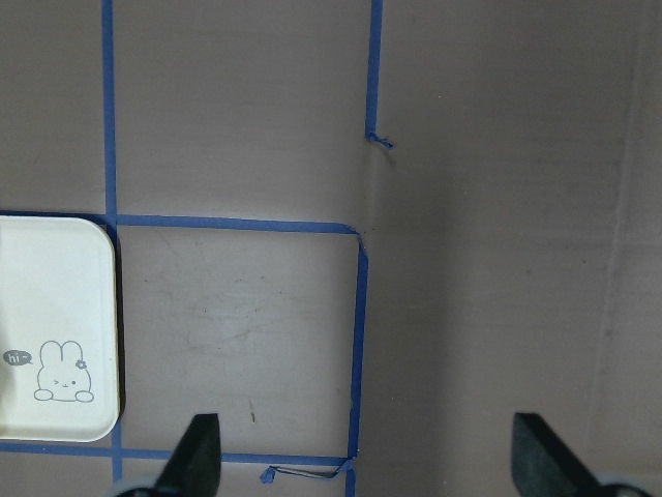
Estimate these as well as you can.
So how far away from us is the spot at pixel 345,241 in this picture (cm)?
Around 45.8 centimetres
So how far away from us is the spot at pixel 533,93 in this picture (cm)?
Around 43.9 centimetres
So how far away from us is the spot at pixel 73,450 in this picture (cm)?
Around 49.0 centimetres
So how far away from us is the spot at pixel 2,236 in this picture (cm)?
Around 45.6 centimetres
So how far away from us is the spot at pixel 387,229 in this picture (cm)?
Around 45.7 centimetres
So how far away from us is the spot at pixel 269,364 in this picture (cm)?
Around 47.7 centimetres
